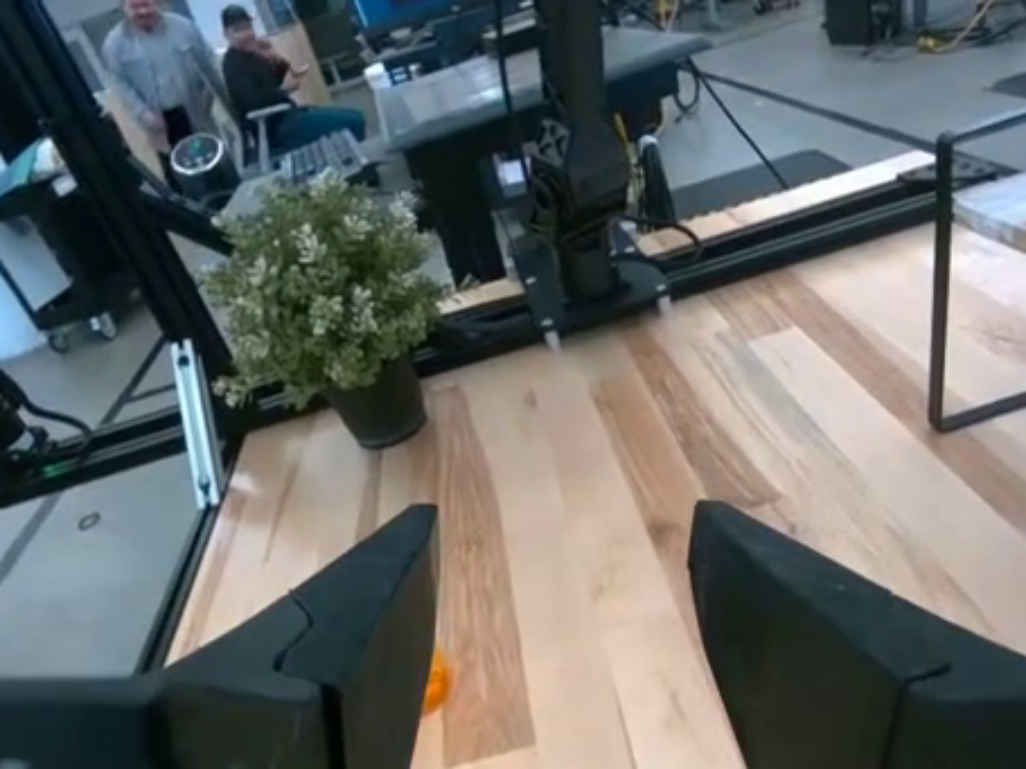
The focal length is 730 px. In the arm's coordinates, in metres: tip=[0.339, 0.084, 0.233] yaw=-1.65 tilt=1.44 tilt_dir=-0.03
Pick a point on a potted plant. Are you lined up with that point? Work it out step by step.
Potted plant: at (321, 294)
Where the gripper would land if it went straight down: below the image
Gap right in the image ≈ -0.157 m
Gap up in the image ≈ 0.388 m
Image right, in the arm's axes = (cos(yaw), sin(yaw)) = (cos(-1.65), sin(-1.65)) = (-0.079, -0.997)
Image up, in the arm's axes = (-sin(yaw), cos(yaw)) = (0.997, -0.079)
Move = gap right × image right + gap up × image up = -0.157 × (-0.079, -0.997) + 0.388 × (0.997, -0.079) = (0.399, 0.126) m
Goal = tip + move = (0.339, 0.084) + (0.399, 0.126) = (0.738, 0.210) m
Length of the move = √(0.399² + 0.126²) = 0.418 m
Lined up (within 0.02 m)? 0.418 ≥ 0.02, so no
